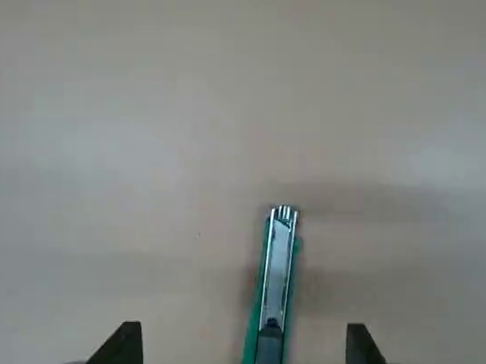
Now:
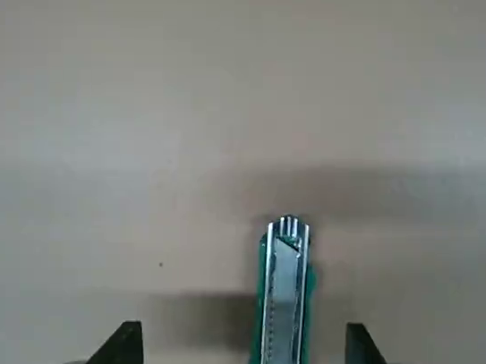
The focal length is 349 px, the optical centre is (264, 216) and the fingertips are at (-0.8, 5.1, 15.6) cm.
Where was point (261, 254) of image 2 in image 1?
[265, 232]
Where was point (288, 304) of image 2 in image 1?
[281, 269]
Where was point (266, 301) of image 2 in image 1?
[266, 269]
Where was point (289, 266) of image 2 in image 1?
[283, 240]
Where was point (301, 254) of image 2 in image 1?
[291, 230]
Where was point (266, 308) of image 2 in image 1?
[266, 274]
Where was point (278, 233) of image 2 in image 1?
[277, 217]
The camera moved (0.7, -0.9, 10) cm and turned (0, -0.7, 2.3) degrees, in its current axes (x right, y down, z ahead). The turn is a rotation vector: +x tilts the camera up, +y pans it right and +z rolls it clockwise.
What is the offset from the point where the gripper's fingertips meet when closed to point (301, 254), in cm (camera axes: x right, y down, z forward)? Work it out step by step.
Same point in image 1: (291, 230)
Lens distortion: small
Corrected for the turn = (291, 230) rotated by (0, 0.7, -2.3) degrees = (296, 229)
Parallax in y = 229 - 254 = -25 px
Pixels from centre = 229 - 216 = 13 px
Depth = (focal length * move down - pixels from centre * move ahead) / parallax = (349 * (-0.9) - 13 * 10) / (-25) = (-314.1 - 130) / (-25) = -444.1 / (-25) = 17.8 cm
Right of the camera = (x - centre x) * depth / focal length = (301 - 264) * 17.8 / 349 = 1.9 cm
Down from the camera = (y - centre y) * depth / focal length = (254 - 216) * 17.8 / 349 = 1.9 cm
From the fingertips = (right, down, depth) - fingertips = (1.9, 1.9, 17.8) - (-0.8, 5.1, 15.6) = (2.7, -3.2, 2.2) cm
Between the fingers? no
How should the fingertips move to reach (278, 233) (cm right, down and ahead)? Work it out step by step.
Same point in image 1: (277, 217)
Lens distortion: small
Corrected for the turn = (277, 217) rotated by (0, 0.7, -2.3) degrees = (281, 216)
Parallax in y = 216 - 233 = -17 px
Pixels from centre = 216 - 216 = 0 px
Depth = (focal length * move down - pixels from centre * move ahead) / parallax = (349 * (-0.9) - 0 * 10) / (-17) = (-314.1 - 0) / (-17) = -314.1 / (-17) = 18.5 cm
Right of the camera = (x - centre x) * depth / focal length = (278 - 264) * 18.5 / 349 = 0.7 cm
Down from the camera = (y - centre y) * depth / focal length = (233 - 216) * 18.5 / 349 = 0.9 cm
From the fingertips = (right, down, depth) - fingertips = (0.7, 0.9, 18.5) - (-0.8, 5.1, 15.6) = (1.5, -4.2, 2.9) cm
Between the fingers? no
